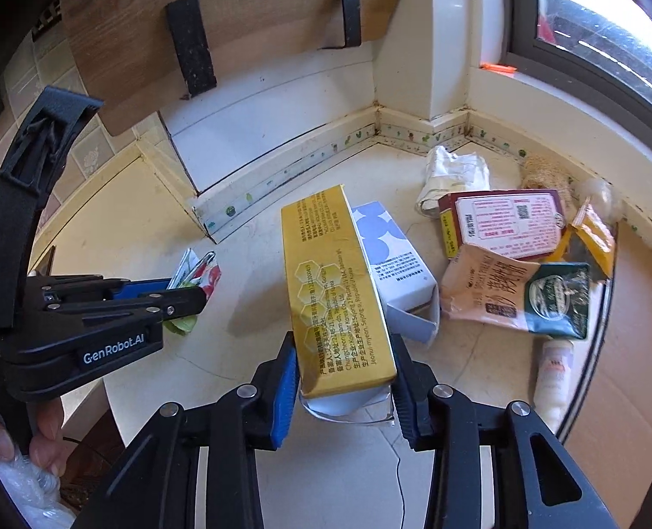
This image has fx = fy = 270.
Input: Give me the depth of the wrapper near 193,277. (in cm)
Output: 18.0
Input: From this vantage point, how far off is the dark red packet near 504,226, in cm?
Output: 16.5
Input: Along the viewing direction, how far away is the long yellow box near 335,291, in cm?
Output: 11.9
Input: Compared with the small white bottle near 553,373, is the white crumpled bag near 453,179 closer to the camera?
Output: No.
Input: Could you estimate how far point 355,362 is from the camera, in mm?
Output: 98
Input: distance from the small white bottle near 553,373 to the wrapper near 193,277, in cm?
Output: 25.1
